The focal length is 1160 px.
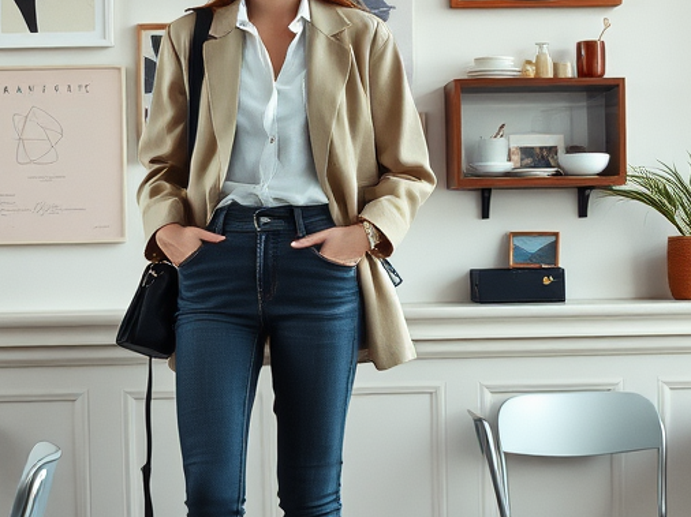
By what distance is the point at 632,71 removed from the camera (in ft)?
10.4

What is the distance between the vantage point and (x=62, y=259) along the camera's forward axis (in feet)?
9.87

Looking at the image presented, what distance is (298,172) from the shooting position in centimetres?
220

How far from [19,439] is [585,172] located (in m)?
1.59

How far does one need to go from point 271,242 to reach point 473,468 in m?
1.11

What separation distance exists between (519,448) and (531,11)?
1.17 meters

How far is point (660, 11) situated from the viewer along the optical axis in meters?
3.19

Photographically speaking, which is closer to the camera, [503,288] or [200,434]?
[200,434]

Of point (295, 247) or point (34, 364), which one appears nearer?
point (295, 247)

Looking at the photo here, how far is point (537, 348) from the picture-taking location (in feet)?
9.74

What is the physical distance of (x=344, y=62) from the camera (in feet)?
7.31

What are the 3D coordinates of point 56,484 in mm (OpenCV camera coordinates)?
(-736, 578, 2892)

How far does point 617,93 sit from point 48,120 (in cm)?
148

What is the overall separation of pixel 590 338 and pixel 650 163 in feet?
1.79

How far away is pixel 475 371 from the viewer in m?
2.97

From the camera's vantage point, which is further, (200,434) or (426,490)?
(426,490)

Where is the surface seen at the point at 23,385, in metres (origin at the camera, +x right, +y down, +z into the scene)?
(-0.81, 0.32, 2.86)

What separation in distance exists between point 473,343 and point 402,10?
900mm

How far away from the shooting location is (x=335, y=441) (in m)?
2.17

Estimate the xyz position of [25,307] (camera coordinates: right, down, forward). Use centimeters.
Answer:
(-84, 13, 299)

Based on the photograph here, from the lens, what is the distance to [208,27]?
2255mm
